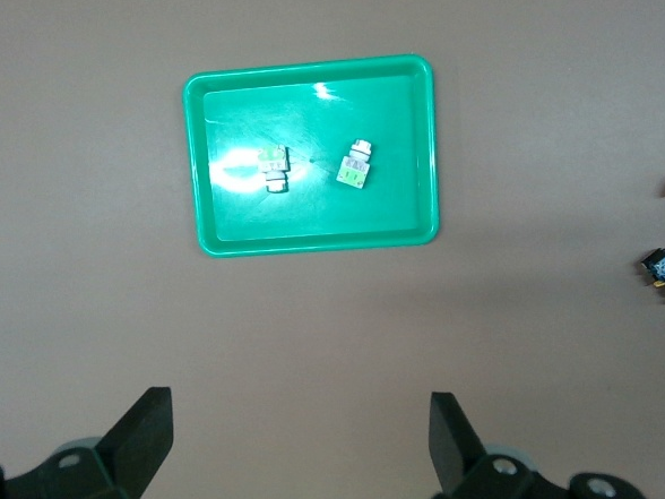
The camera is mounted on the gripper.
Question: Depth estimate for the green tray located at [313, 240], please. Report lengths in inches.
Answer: 24.7 inches.

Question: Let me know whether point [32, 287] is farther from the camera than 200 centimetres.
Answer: No.

